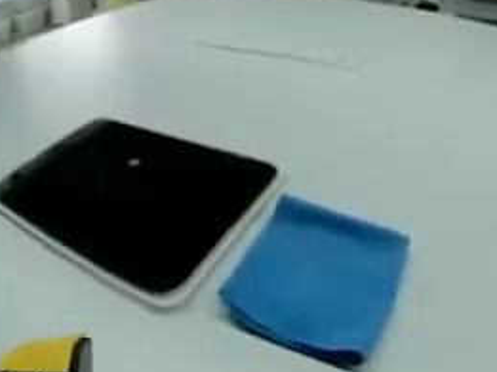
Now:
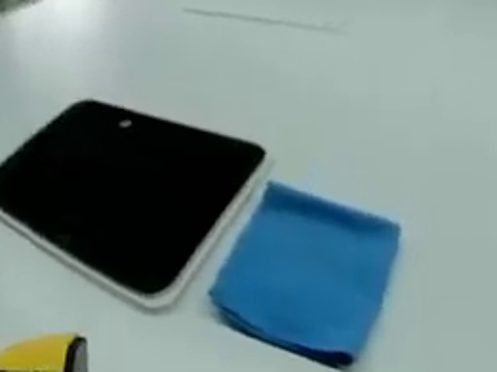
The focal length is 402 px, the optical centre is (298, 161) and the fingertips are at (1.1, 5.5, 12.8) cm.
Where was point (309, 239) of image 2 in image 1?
[320, 249]
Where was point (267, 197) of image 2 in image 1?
[279, 209]
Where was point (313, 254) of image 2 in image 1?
[323, 261]
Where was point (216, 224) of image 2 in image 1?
[227, 232]
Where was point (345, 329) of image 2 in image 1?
[355, 330]
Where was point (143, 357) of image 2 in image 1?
[151, 355]
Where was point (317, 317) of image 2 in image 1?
[325, 321]
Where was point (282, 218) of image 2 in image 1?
[294, 228]
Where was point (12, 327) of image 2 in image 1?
[20, 327]
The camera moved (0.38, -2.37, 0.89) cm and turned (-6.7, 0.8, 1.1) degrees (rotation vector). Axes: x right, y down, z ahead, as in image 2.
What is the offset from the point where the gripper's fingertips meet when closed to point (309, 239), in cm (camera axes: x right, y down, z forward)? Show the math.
In image 1: (320, 249)
Lens distortion: small
Corrected for the turn = (320, 249) rotated by (6.7, -0.8, -1.1) degrees = (315, 200)
Shift in y = 200 - 239 = -39 px
Pixels from centre = 200 - 161 = 39 px
Depth = (focal length * move down - pixels from centre * move ahead) / shift = (402 * (-2.37) - 39 * 0.89) / (-39) = (-952.74 - 34.71) / (-39) = -987.45 / (-39) = 25.3 cm
Right of the camera = (x - centre x) * depth / focal length = (309 - 298) * 25.3 / 402 = 0.7 cm
Down from the camera = (y - centre y) * depth / focal length = (239 - 161) * 25.3 / 402 = 4.9 cm
Offset = (right, down, depth) - fingertips = (0.7, 4.9, 25.3) - (1.1, 5.5, 12.8) = (-0.4, -0.6, 12.5) cm
Would the fingertips close on that exact spot? no
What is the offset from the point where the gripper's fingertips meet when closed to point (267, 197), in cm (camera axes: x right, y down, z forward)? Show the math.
In image 1: (279, 209)
Lens distortion: small
Corrected for the turn = (279, 209) rotated by (6.7, -0.8, -1.1) degrees = (274, 162)
Shift in y = 162 - 197 = -35 px
Pixels from centre = 162 - 161 = 1 px
Depth = (focal length * move down - pixels from centre * move ahead) / shift = (402 * (-2.37) - 1 * 0.89) / (-35) = (-952.74 - 0.89) / (-35) = -953.63 / (-35) = 27.2 cm
Right of the camera = (x - centre x) * depth / focal length = (267 - 298) * 27.2 / 402 = -2.1 cm
Down from the camera = (y - centre y) * depth / focal length = (197 - 161) * 27.2 / 402 = 2.4 cm
Offset = (right, down, depth) - fingertips = (-2.1, 2.4, 27.2) - (1.1, 5.5, 12.8) = (-3.2, -3.1, 14.4) cm
Would the fingertips close on that exact spot? no
